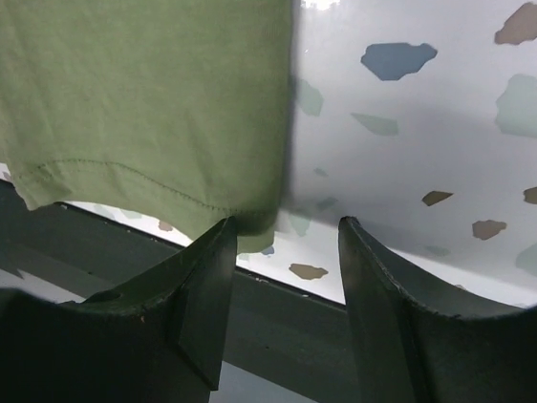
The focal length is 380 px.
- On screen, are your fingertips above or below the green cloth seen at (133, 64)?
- below
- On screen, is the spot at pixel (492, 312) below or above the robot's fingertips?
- below
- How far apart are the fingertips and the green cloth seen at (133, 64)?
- 8.2 centimeters
